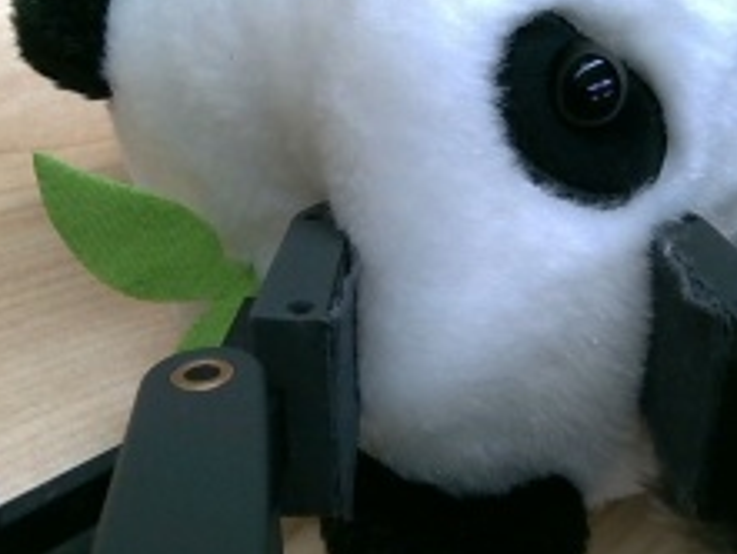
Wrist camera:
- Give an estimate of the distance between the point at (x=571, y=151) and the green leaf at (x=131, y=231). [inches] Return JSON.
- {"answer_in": 3.3}
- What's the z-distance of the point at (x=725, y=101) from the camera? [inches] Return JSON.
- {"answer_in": 3.4}
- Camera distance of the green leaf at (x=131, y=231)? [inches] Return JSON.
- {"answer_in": 5.3}
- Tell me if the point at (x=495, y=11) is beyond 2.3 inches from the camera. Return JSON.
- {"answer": true}
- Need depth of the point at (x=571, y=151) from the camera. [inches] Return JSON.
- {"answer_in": 3.3}
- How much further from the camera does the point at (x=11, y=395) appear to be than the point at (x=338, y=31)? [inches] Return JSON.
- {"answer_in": 2.4}
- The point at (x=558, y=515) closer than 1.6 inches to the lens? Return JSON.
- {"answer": false}
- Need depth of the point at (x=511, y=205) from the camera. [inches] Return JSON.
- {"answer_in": 3.3}
